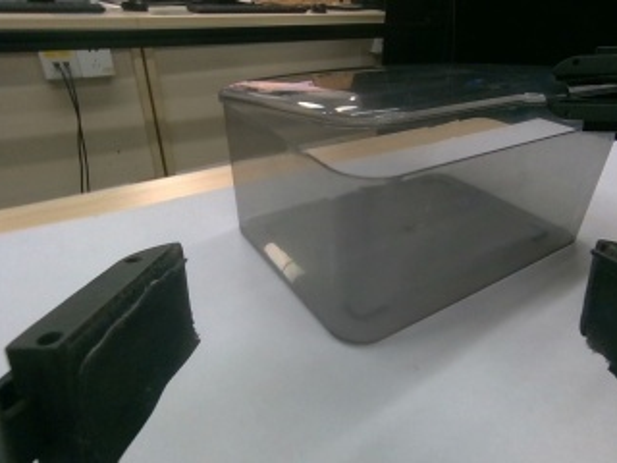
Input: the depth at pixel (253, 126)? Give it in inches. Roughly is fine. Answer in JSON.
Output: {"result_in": 9}
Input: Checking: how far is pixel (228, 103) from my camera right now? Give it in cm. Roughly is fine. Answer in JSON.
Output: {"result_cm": 27}
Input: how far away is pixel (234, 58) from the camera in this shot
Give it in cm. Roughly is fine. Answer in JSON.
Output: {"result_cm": 145}
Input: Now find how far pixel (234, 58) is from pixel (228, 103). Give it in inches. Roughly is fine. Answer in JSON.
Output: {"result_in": 51}
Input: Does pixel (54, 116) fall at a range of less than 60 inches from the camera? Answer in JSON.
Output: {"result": true}
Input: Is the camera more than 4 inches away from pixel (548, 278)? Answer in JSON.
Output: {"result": true}
